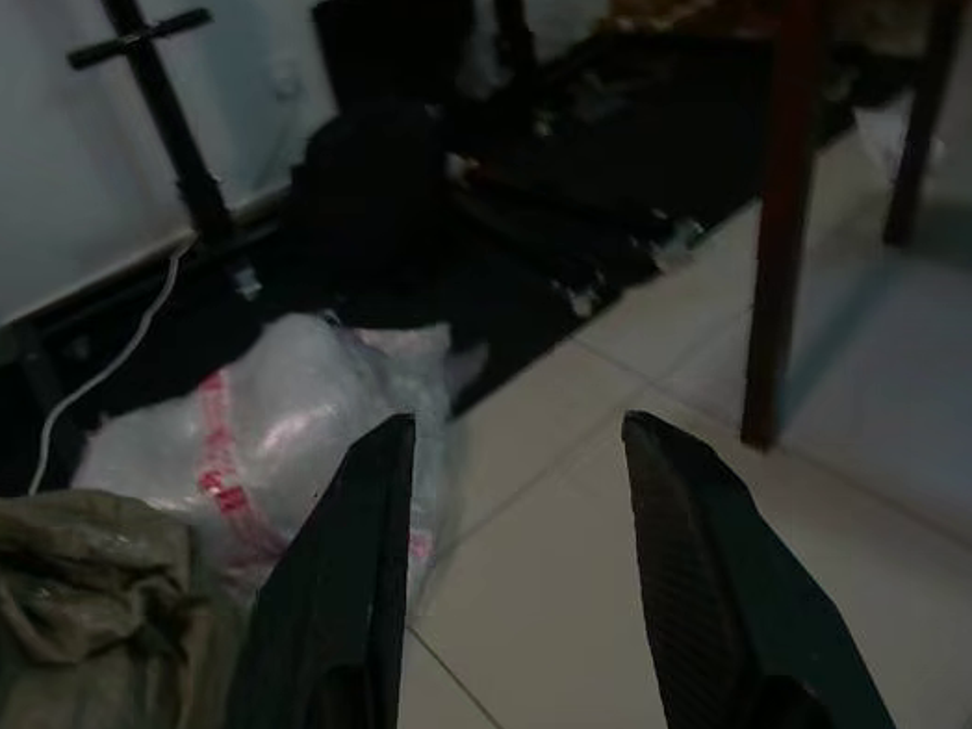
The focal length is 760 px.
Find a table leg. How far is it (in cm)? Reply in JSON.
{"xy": [800, 47], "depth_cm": 67.2}
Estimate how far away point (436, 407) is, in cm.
109.0
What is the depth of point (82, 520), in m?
0.659
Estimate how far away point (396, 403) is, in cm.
99.6
